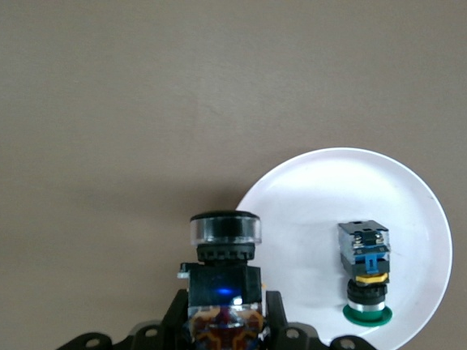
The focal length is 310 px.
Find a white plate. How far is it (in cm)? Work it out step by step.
Pixel: (324, 188)
Edge pixels: (293, 158), (414, 334)
Size in the image = √((414 - 293)² + (334 - 158)²) = 214 px
Physical size ≈ 18.1 cm
Distance = focal length · physical size / size in the image = 310 · 18.1 / 214 = 26.2 cm
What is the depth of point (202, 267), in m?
0.14
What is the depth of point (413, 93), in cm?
25.1
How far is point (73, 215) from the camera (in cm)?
26.5
